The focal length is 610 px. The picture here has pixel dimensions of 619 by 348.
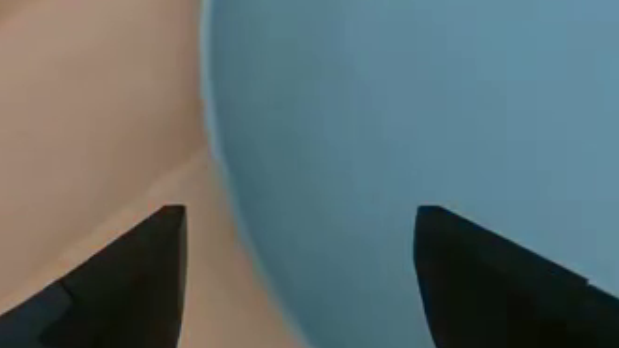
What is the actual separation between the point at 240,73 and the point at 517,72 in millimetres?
70

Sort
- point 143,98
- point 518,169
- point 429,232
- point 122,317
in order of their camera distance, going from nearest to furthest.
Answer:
1. point 122,317
2. point 429,232
3. point 143,98
4. point 518,169

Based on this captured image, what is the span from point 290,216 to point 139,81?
0.151ft

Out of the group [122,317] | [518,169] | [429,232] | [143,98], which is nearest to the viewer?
[122,317]

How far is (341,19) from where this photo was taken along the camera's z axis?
0.473ft

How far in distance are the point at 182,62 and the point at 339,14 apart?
3.9 centimetres

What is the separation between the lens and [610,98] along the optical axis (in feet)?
0.529

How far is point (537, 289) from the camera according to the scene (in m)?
0.078

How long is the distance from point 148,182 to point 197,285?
2.5 cm

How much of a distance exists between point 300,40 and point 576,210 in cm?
8.0

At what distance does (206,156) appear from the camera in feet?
0.446

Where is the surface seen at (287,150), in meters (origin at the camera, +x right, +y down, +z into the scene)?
(-0.005, -0.006, 0.140)

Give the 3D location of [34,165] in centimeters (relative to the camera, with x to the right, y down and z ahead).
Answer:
(-6.0, -0.2, 12.6)

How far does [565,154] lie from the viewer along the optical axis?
158 mm

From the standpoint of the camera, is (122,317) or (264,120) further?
(264,120)

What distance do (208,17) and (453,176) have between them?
69 millimetres

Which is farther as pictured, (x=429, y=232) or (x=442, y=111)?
(x=442, y=111)

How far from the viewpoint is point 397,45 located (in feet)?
0.484

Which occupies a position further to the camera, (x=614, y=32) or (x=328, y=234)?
(x=614, y=32)

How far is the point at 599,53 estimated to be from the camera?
161 millimetres

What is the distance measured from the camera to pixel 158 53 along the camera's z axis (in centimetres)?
13.3

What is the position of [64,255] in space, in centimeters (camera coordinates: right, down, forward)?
(-5.3, 1.8, 12.8)

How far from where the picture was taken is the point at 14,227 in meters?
0.125
